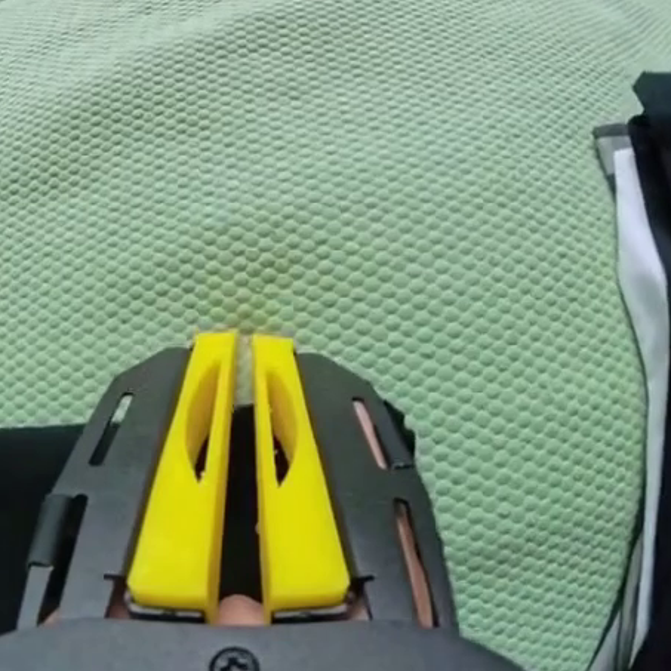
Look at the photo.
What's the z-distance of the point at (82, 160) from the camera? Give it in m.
0.203 metres

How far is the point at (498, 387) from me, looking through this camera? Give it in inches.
7.5 inches

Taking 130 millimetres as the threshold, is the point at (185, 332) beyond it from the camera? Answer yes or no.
yes

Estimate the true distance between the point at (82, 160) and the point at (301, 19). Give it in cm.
17.4 centimetres

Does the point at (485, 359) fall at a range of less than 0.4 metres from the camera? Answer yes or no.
yes

